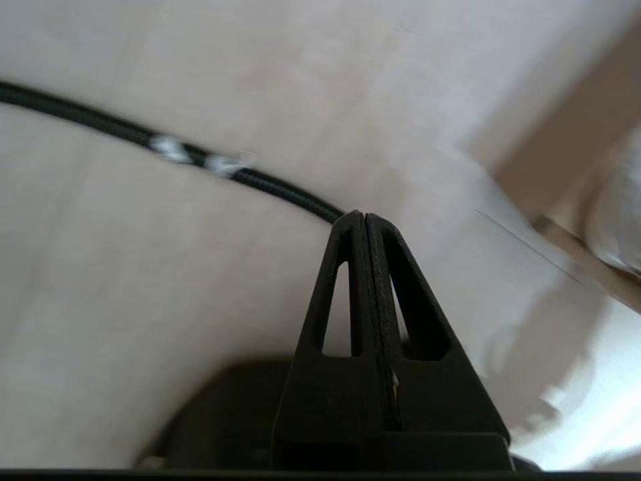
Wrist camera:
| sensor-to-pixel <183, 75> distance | 0.45 meters |
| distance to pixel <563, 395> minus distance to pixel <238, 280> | 0.09 meters |
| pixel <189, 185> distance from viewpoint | 0.50 meters |
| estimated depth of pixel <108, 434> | 0.73 meters |
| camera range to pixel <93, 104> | 0.46 meters |
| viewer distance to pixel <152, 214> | 0.52 meters |
